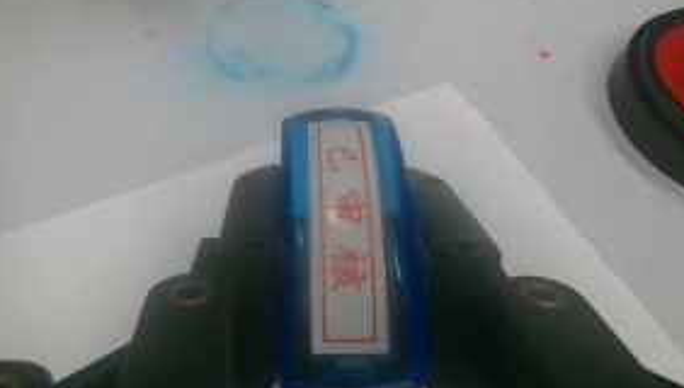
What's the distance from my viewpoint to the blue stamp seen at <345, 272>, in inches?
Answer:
Close to 3.3in.
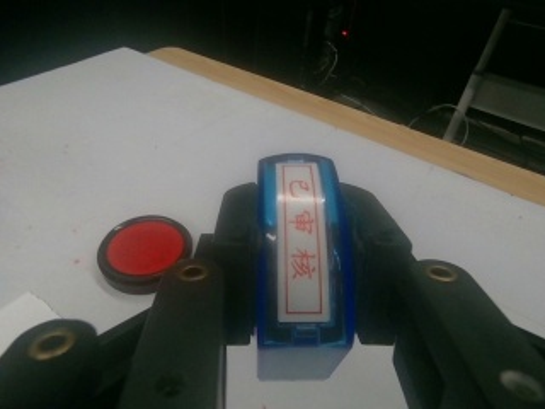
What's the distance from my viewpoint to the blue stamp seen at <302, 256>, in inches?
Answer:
Close to 3.4in.
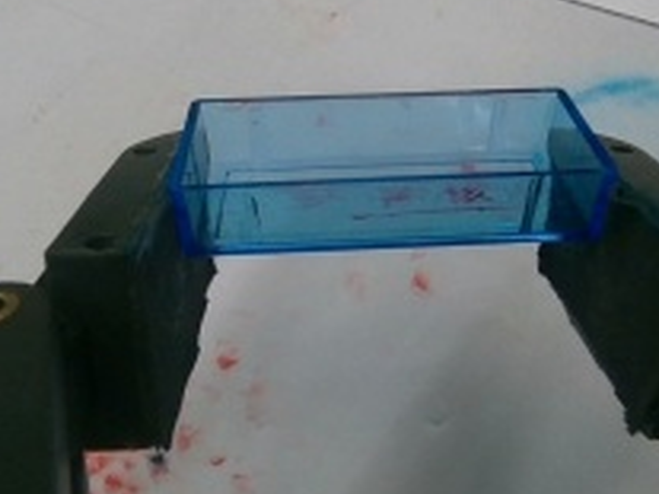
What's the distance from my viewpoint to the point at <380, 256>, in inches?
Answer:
Close to 6.0in.
